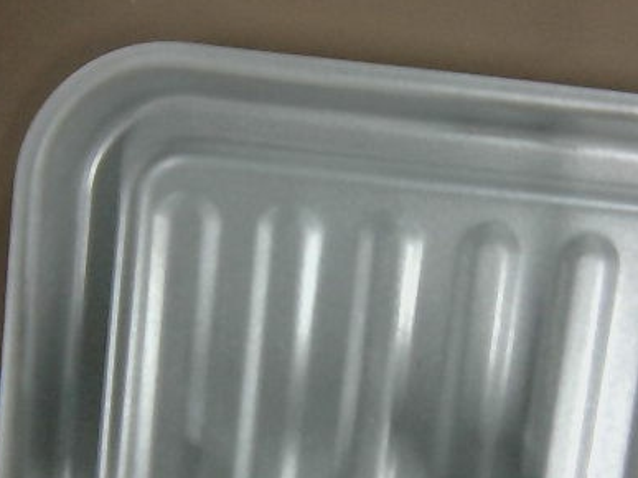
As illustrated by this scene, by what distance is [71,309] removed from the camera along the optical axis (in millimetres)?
152

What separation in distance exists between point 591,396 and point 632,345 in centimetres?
1.3

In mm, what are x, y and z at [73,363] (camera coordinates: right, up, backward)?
(-49, -25, -153)

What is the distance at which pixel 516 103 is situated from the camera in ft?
0.48

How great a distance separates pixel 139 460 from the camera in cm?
15.6

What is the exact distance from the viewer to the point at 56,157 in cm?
14.8

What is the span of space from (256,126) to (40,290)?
52mm

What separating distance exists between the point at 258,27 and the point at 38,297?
0.07 meters

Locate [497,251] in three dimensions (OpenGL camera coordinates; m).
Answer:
(0.036, -0.002, -0.153)

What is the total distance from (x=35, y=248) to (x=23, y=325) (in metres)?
0.01

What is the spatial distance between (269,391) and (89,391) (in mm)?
36

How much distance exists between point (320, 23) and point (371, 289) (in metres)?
0.05

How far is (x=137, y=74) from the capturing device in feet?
0.48

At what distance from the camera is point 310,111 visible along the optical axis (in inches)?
5.93

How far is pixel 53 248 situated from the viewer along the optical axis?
0.15 m

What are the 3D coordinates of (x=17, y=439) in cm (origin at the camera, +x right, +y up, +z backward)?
(-5.9, -3.9, -15.1)

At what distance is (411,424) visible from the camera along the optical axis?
15.5 centimetres

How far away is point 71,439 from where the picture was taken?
6.07 inches
